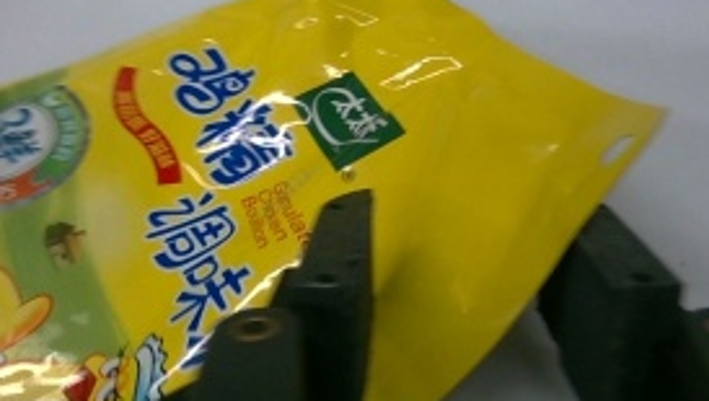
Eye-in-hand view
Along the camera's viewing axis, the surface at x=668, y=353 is 2.7 inches out.
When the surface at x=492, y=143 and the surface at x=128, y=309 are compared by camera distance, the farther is the surface at x=128, y=309.
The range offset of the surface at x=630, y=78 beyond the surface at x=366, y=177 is 0.9 inches.
